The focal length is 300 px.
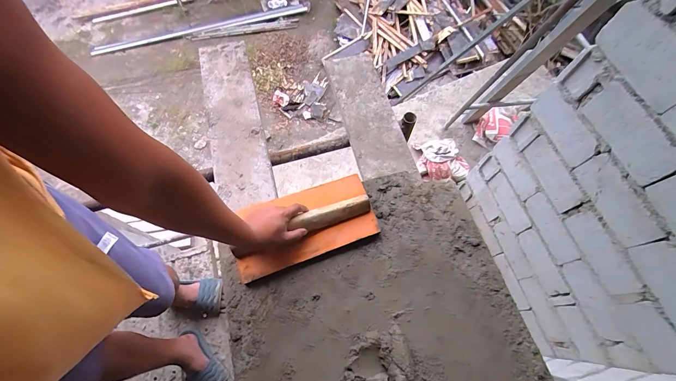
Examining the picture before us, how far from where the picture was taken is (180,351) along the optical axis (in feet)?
3.105

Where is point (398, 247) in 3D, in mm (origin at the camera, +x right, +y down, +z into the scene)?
(141, 133, 712)

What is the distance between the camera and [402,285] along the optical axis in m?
0.675

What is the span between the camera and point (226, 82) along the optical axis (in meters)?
0.932

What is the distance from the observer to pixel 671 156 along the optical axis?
1103 mm

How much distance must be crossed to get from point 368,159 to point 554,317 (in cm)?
186.1

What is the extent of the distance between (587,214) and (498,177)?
62.5cm

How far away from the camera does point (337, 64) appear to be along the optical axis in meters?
0.986

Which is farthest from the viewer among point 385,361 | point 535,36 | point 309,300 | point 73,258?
point 535,36

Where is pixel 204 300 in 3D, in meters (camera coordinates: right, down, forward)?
(-0.462, 0.381, 1.053)

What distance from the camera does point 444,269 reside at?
2.287ft

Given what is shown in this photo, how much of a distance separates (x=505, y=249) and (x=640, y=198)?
100.2cm

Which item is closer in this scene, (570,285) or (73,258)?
(73,258)

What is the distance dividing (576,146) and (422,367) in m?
1.400

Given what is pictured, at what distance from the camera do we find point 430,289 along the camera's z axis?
67.6 cm

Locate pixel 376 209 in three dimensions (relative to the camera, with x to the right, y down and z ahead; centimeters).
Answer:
(9.6, 4.8, 74.7)

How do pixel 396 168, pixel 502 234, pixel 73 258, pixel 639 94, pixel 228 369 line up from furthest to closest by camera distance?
pixel 502 234, pixel 639 94, pixel 228 369, pixel 396 168, pixel 73 258

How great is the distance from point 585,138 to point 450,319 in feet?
4.214

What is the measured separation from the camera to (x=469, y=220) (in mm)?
740

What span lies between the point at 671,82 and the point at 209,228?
150.0cm

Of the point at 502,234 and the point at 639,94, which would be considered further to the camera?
the point at 502,234

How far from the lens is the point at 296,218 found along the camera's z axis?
0.666 meters
